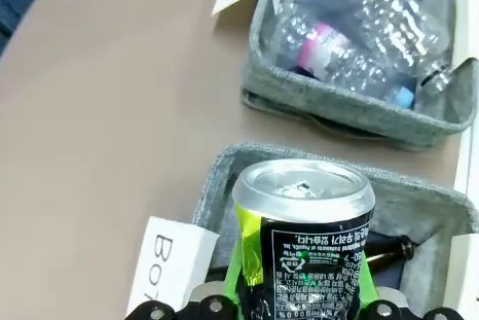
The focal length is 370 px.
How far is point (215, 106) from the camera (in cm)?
39.2
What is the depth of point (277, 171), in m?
0.13
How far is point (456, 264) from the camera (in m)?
0.27
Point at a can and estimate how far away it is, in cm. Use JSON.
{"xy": [303, 210], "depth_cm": 10.9}
